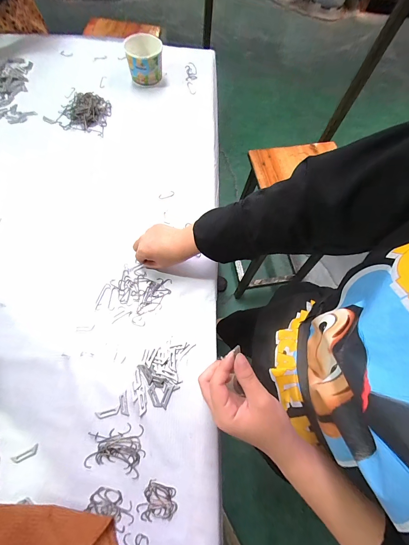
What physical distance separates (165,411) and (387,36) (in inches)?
43.54

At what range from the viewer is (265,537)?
0.954m

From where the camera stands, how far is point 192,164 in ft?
2.176

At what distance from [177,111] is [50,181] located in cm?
35.6

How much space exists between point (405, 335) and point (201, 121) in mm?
674

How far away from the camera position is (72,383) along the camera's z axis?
406 millimetres

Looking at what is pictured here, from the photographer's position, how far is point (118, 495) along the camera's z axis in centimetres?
35.5

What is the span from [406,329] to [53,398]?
0.452 meters

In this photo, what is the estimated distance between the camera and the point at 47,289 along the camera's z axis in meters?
0.461

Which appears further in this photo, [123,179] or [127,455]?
[123,179]

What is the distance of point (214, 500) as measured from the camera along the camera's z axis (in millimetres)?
356

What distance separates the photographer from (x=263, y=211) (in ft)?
1.116

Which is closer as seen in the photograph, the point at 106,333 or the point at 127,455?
the point at 127,455

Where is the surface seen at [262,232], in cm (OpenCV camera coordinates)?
(8.2, -5.6, 36.7)

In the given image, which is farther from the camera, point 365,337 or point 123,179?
point 123,179

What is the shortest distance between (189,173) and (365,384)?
0.598m

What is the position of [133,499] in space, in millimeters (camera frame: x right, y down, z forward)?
(-96, 308, 354)

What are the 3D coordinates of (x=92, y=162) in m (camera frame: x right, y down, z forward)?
(-0.256, -0.251, 0.599)

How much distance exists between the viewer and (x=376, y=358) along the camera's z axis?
0.185m

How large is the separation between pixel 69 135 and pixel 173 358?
55.6 cm

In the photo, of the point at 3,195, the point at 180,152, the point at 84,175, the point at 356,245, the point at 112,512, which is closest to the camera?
the point at 356,245

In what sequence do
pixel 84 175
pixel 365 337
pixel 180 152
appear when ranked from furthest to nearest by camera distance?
pixel 180 152 > pixel 84 175 > pixel 365 337

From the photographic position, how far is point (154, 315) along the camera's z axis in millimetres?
452
